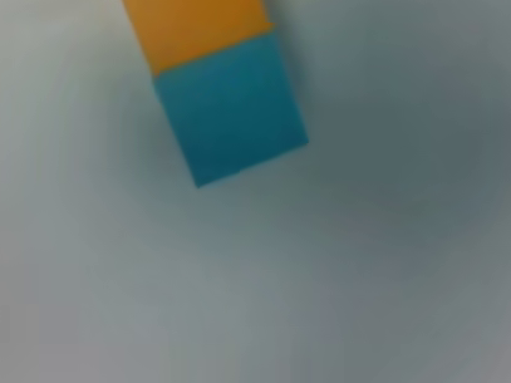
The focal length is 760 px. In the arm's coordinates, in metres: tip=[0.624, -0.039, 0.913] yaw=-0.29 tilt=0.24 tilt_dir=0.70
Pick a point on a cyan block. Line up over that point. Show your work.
Cyan block: at (199, 94)
Where the gripper would land: (183, 94)
Gap right in the picture ≈ 0.005 m
Gap up in the picture ≈ 0.000 m
Picture right, in the arm's axes = (cos(yaw), sin(yaw)) = (cos(-0.29), sin(-0.29)) = (0.958, -0.286)
Picture up, in the arm's axes = (-sin(yaw), cos(yaw)) = (0.286, 0.958)
Move = gap right × picture right + gap up × picture up = 0.005 × (0.958, -0.286) + 0.000 × (0.286, 0.958) = (0.005, -0.001) m
Target = tip + move = (0.624, -0.039) + (0.005, -0.001) = (0.629, -0.040) m
Length of the move = √(0.005² + (-0.001)²) = 0.005 m
Lined up already (within 0.02 m)? 0.005 < 0.02, so yes
